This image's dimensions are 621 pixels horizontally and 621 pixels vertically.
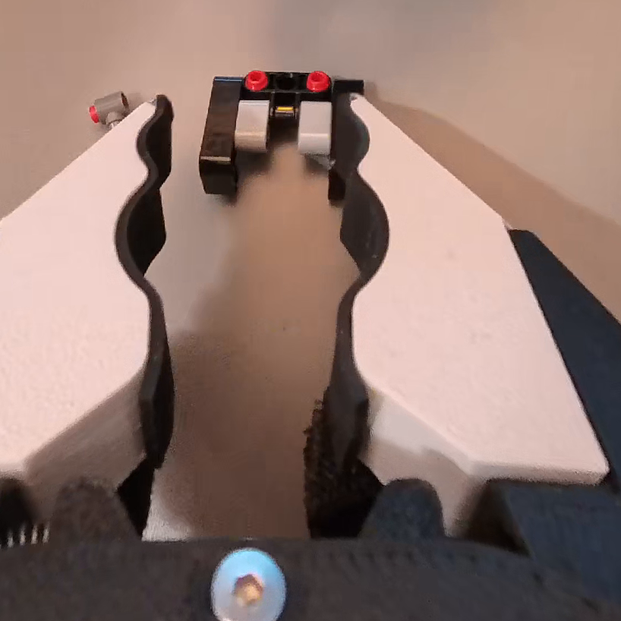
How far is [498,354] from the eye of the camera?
3.12 inches

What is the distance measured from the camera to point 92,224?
90 millimetres

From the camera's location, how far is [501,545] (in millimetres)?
67

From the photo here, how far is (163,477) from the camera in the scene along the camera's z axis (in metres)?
0.155

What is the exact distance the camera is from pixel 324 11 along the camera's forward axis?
0.160m

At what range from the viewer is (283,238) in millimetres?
157
